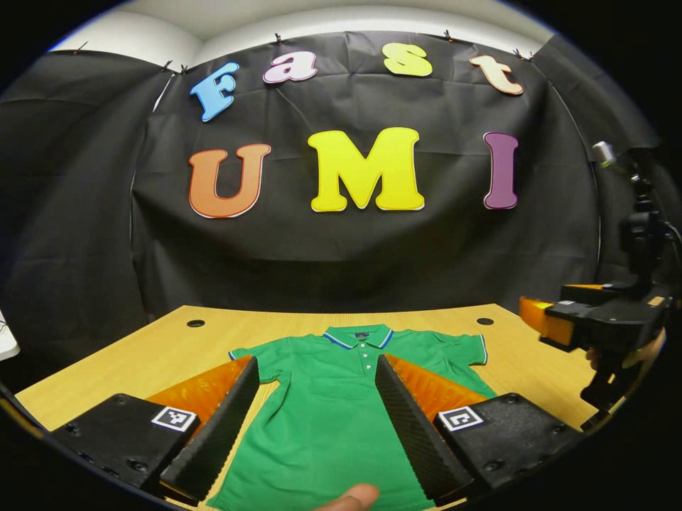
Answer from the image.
Comparing the wall @ 360,256 and the shirt @ 326,419, the smaller distance from the camera belongs to the shirt.
The vector from the shirt @ 326,419 to the wall @ 360,256 has a length of 523 millimeters.
Depth-wise, the worktop @ 148,348 exceeds the spot at 192,409 by 274 millimeters.
Relative to the camera, the spot at 476,288 is deeper than the spot at 176,407 by 662 millimeters.
The depth of the spot at 260,241 is 694 millimeters.
The camera sees the spot at 437,404 at a depth of 79 millimeters.
The camera sees the spot at 279,140 at a depth of 684 millimeters.
